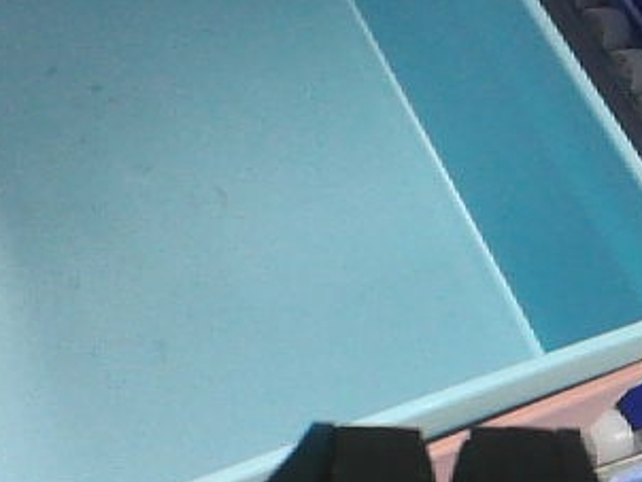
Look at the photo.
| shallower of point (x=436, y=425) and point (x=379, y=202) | point (x=436, y=425) |
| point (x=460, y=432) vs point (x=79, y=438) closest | point (x=460, y=432) |
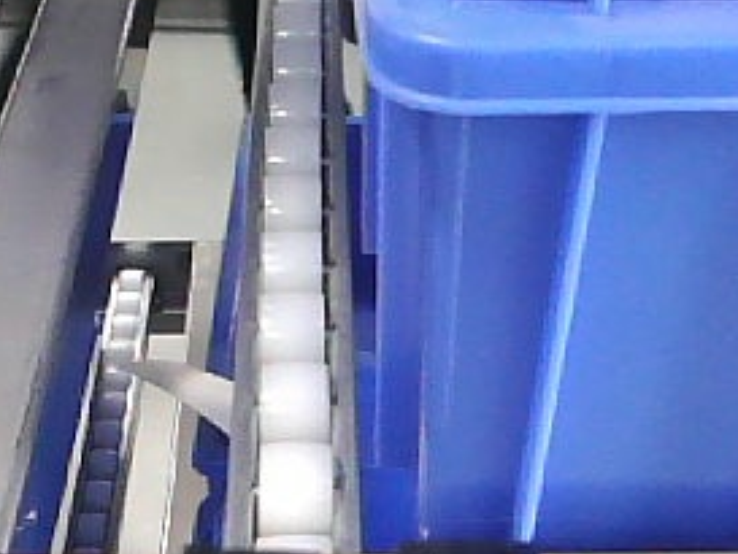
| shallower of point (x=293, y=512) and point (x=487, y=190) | point (x=487, y=190) |
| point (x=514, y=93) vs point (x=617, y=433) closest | point (x=514, y=93) |
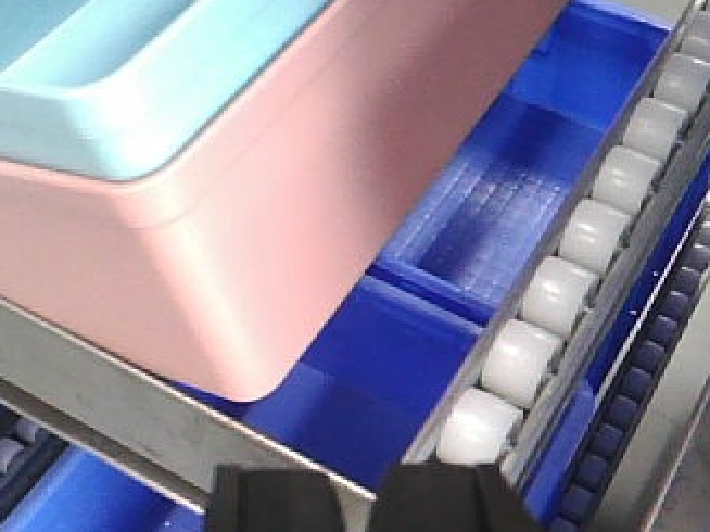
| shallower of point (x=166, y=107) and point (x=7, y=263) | point (x=166, y=107) |
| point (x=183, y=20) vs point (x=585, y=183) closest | point (x=183, y=20) |
